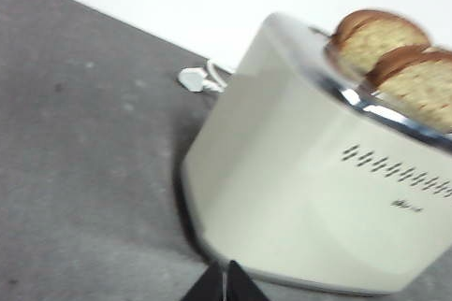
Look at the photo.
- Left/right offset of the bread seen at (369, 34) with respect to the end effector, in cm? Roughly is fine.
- right by 12 cm
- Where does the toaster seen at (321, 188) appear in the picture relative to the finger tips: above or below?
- above
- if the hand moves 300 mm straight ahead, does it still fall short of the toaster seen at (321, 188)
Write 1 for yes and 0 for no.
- 0
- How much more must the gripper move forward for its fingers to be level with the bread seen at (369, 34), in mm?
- 259 mm
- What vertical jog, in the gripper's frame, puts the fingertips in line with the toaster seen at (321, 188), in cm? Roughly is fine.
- down by 4 cm
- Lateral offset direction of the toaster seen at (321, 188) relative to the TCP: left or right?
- right
